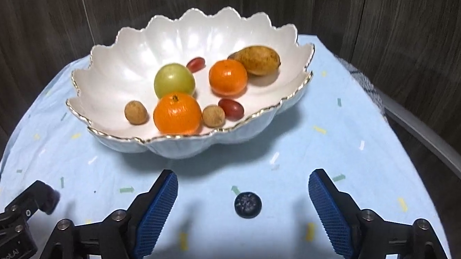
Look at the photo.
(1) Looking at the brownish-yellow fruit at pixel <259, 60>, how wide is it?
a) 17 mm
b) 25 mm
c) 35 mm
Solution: c
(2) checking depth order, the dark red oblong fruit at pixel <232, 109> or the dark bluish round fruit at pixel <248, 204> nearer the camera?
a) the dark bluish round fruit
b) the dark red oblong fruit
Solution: a
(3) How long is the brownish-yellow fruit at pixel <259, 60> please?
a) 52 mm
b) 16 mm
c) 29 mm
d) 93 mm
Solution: a
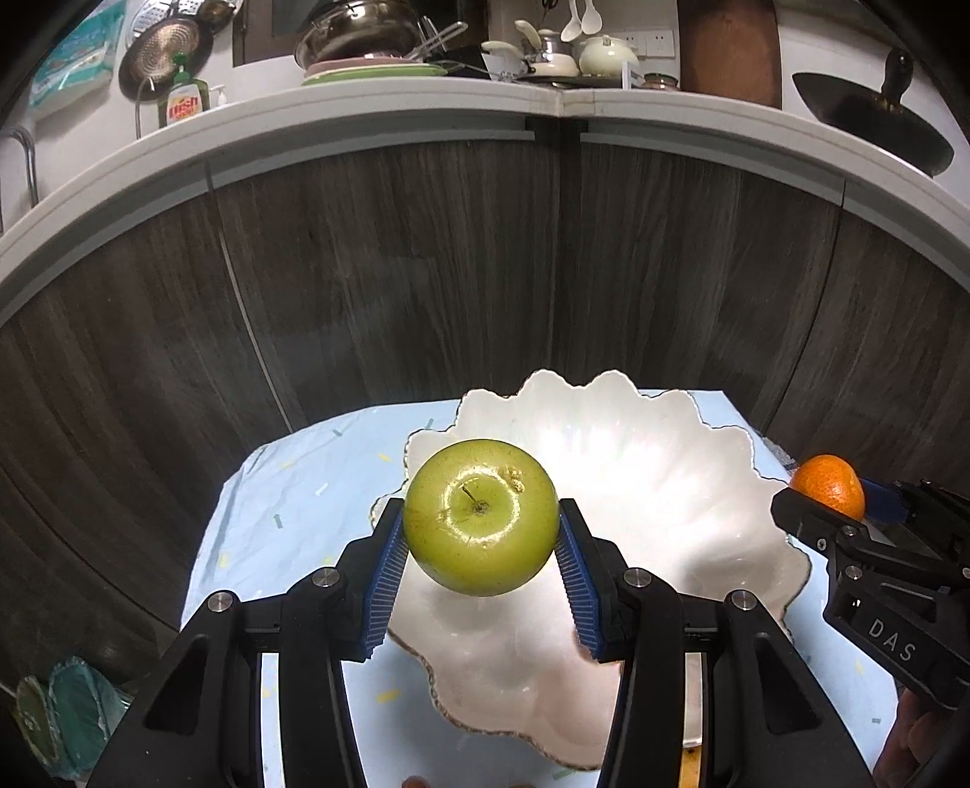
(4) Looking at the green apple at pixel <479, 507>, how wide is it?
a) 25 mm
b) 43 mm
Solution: b
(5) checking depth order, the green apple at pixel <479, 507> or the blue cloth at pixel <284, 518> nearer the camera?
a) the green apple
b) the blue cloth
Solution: a
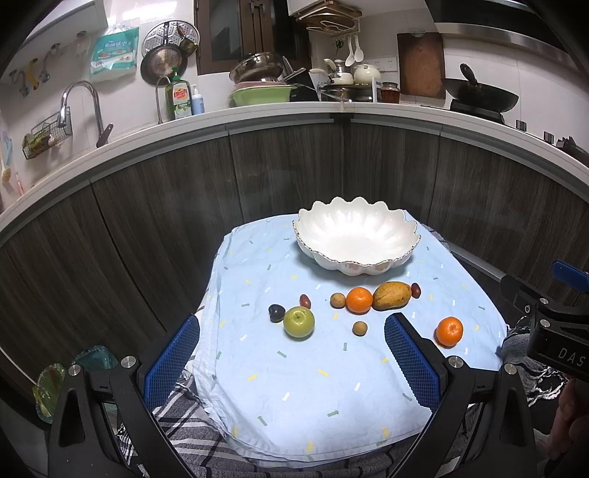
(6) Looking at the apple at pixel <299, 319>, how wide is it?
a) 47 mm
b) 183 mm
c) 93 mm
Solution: a
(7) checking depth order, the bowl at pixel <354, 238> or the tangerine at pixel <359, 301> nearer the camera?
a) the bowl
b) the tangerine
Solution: b
